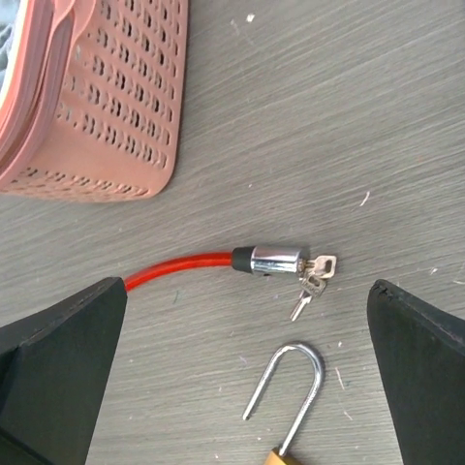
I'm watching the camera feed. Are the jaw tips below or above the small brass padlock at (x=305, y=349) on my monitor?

above

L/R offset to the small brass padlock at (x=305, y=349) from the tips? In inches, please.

right: 1.8

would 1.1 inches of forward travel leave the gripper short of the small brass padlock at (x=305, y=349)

yes

